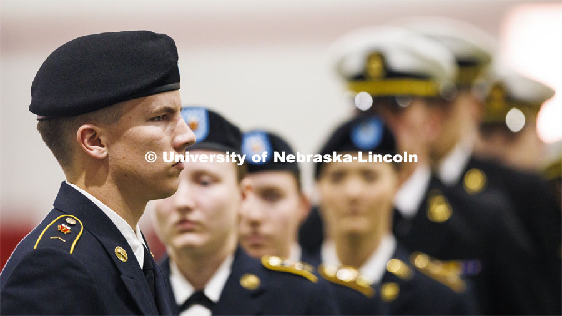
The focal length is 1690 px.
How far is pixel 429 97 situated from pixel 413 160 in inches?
28.8

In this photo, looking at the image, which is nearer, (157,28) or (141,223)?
(157,28)

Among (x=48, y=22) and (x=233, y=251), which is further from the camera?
(x=48, y=22)

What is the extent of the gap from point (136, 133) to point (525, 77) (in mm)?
8803

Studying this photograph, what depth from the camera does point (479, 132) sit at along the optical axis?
12.1 meters

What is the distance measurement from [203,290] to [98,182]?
1490 millimetres

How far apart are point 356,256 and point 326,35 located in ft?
22.4

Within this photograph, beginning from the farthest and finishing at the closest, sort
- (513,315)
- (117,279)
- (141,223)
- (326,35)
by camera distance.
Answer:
1. (326,35)
2. (141,223)
3. (513,315)
4. (117,279)

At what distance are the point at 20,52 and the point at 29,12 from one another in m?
2.39

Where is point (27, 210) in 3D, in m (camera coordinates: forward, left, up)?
(13.12, 1.96, -0.41)

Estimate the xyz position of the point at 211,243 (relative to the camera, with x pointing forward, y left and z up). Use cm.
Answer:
(557, 23, -28)

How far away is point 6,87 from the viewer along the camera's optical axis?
599 cm

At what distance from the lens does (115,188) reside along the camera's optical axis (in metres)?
4.14

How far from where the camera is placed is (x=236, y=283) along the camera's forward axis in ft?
18.7

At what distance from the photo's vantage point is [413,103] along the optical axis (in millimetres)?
9570

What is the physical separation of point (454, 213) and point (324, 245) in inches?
56.6

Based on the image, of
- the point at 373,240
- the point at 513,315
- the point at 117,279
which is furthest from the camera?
the point at 513,315

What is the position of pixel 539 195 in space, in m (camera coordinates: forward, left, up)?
(11.20, -1.71, -0.25)

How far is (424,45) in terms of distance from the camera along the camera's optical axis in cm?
1030

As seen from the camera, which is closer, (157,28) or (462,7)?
(157,28)

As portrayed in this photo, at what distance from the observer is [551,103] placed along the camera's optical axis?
1614cm

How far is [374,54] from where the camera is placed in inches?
392

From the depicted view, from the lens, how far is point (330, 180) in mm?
7715
